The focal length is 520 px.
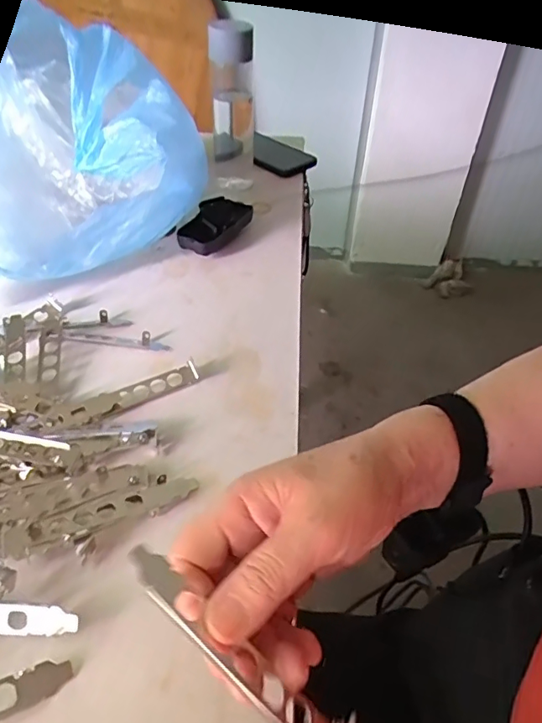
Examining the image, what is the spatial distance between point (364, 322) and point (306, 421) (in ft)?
1.69

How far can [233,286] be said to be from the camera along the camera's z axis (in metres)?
0.57

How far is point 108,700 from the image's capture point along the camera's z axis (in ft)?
0.93

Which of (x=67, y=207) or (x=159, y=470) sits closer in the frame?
(x=159, y=470)

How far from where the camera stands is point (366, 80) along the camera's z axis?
1.75 m

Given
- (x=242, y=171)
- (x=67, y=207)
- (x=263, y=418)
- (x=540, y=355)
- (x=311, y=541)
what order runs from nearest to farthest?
(x=311, y=541), (x=540, y=355), (x=263, y=418), (x=67, y=207), (x=242, y=171)

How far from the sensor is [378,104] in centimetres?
157.5

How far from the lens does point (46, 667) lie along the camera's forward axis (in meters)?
0.29

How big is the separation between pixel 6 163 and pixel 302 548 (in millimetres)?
558

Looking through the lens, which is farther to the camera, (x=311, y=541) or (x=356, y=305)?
(x=356, y=305)

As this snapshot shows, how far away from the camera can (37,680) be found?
285 mm

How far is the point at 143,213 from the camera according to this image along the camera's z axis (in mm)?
540

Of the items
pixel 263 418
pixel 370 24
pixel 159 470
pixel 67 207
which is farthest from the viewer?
pixel 370 24

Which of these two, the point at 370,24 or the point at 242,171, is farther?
the point at 370,24

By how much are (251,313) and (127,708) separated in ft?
1.18

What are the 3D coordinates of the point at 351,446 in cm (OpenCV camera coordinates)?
(4.3, 4.5, 27.3)

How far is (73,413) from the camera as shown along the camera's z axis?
0.42m

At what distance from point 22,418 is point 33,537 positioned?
112 mm

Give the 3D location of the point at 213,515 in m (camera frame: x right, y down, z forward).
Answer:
(-0.029, 0.077, 0.257)

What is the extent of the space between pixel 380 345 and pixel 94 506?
4.798ft

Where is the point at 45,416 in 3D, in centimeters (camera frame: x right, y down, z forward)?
(-18.3, 4.5, 41.7)

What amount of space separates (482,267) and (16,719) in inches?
66.56

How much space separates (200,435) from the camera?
0.42 meters
